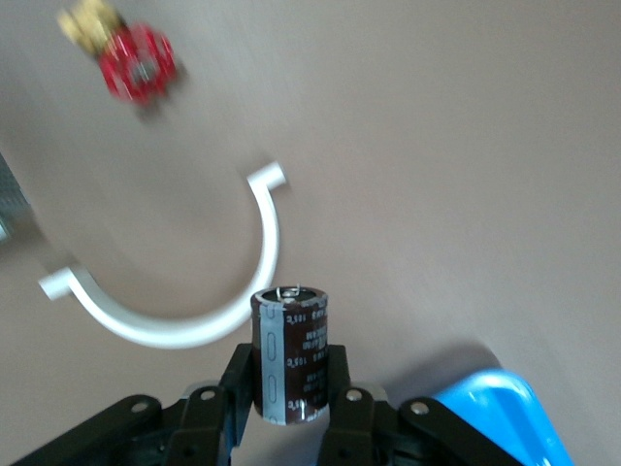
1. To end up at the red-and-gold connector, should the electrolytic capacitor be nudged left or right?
left
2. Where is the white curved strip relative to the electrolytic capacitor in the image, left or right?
left
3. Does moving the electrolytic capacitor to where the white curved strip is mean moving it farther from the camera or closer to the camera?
farther
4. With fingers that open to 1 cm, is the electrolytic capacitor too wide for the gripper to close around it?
yes
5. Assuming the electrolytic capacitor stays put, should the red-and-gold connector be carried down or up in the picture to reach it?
down
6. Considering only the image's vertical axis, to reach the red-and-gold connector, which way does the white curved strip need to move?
up
